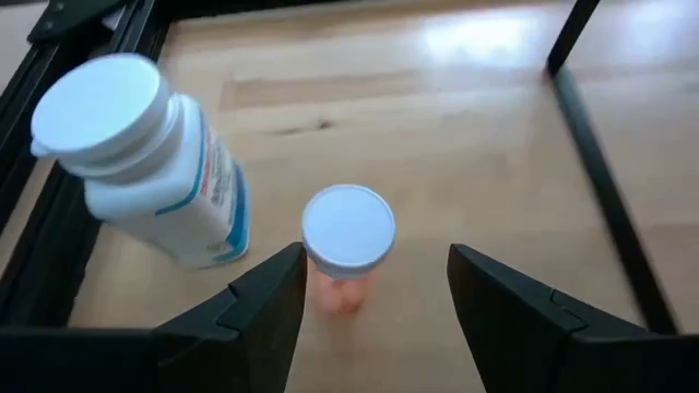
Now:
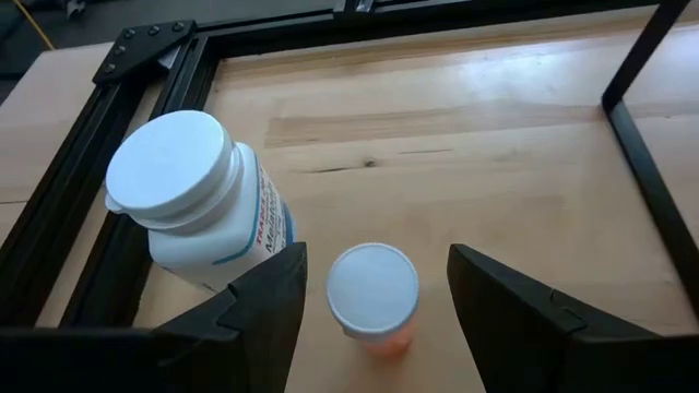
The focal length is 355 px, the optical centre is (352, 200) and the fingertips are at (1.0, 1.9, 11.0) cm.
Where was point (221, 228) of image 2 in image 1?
[160, 177]
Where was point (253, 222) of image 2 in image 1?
[197, 172]
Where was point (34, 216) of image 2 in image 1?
out of view
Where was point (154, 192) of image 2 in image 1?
[82, 135]
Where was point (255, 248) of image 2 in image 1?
[199, 199]
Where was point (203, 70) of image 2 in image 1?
[152, 32]
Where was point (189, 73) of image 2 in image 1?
[136, 34]
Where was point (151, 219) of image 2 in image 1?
[82, 165]
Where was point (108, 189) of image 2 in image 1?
[34, 133]
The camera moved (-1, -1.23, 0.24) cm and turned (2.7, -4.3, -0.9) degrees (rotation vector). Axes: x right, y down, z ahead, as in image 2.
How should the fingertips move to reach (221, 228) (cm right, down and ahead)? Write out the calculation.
In image 1: (160, 177)
Lens distortion: small
With the camera's turn undone = (160, 177) rotated by (-2.7, 4.3, 0.9) degrees = (194, 192)
Shift in y = 192 - 228 = -36 px
Pixels from centre = 192 - 200 = -8 px
Depth = (focal length * move down - pixels from centre * move ahead) / shift = (355 * (-1.23) - (-8) * 0.24) / (-36) = (-436.65 - (-1.92)) / (-36) = -434.73 / (-36) = 12.1 cm
Right of the camera = (x - centre x) * depth / focal length = (221 - 352) * 12.1 / 355 = -4.5 cm
Down from the camera = (y - centre y) * depth / focal length = (228 - 200) * 12.1 / 355 = 1.0 cm
From the fingertips = (right, down, depth) - fingertips = (-4.5, 1.0, 12.1) - (1.0, 1.9, 11.0) = (-5.5, -0.9, 1.1) cm
Is that point where the fingertips would close? no
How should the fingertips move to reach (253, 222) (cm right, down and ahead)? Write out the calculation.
In image 1: (197, 172)
Lens distortion: small
With the camera's turn undone = (197, 172) rotated by (-2.7, 4.3, 0.9) degrees = (228, 187)
Shift in y = 187 - 222 = -35 px
Pixels from centre = 187 - 200 = -13 px
Depth = (focal length * move down - pixels from centre * move ahead) / shift = (355 * (-1.23) - (-13) * 0.24) / (-35) = (-436.65 - (-3.12)) / (-35) = -433.53 / (-35) = 12.4 cm
Right of the camera = (x - centre x) * depth / focal length = (253 - 352) * 12.4 / 355 = -3.5 cm
Down from the camera = (y - centre y) * depth / focal length = (222 - 200) * 12.4 / 355 = 0.8 cm
From the fingertips = (right, down, depth) - fingertips = (-3.5, 0.8, 12.4) - (1.0, 1.9, 11.0) = (-4.5, -1.1, 1.4) cm
Is that point where the fingertips would close? no
